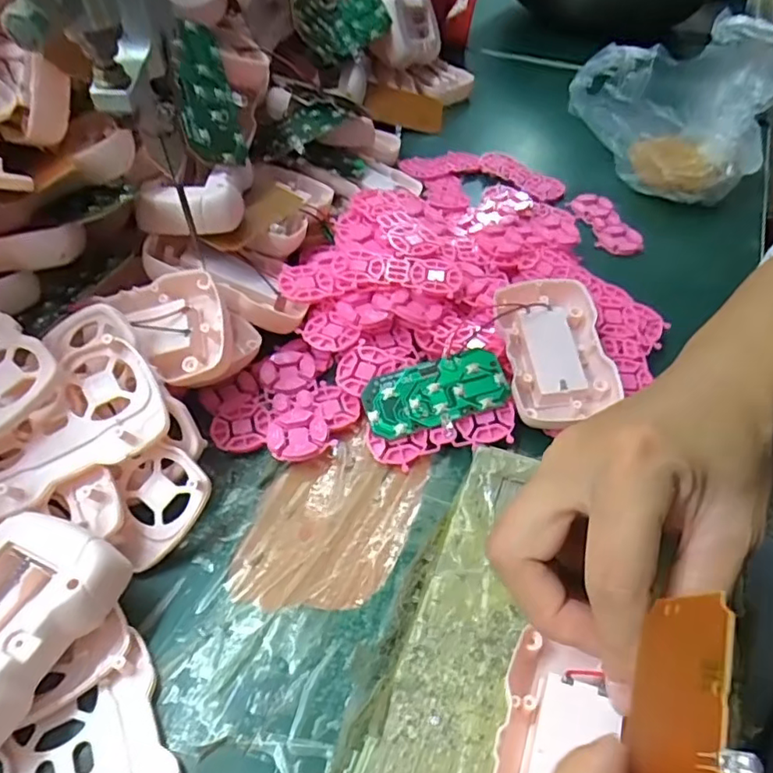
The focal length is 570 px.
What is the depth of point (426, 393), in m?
0.300
